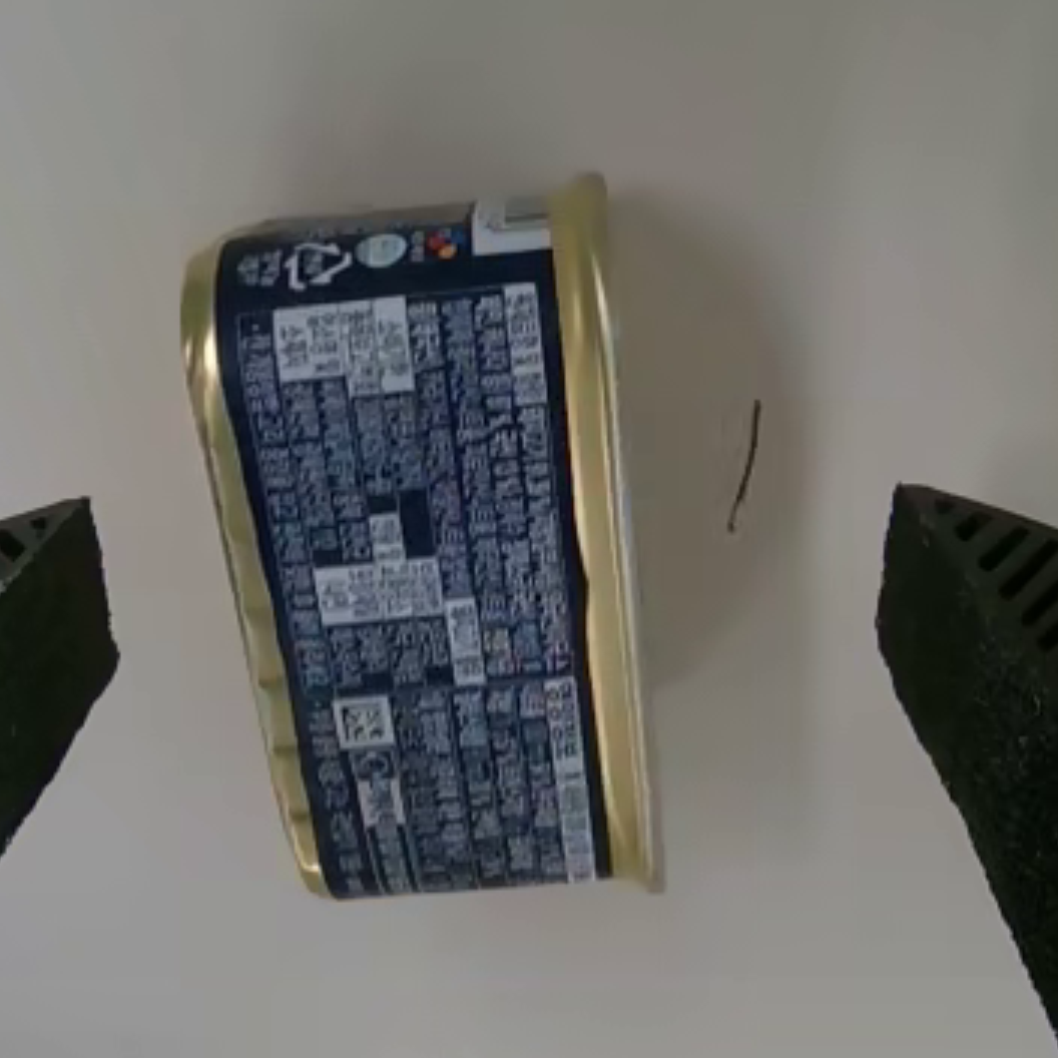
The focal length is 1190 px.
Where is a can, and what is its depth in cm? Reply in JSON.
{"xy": [401, 377], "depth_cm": 13.2}
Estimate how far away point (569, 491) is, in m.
0.137
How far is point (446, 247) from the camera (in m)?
0.133
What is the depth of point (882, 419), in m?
0.196
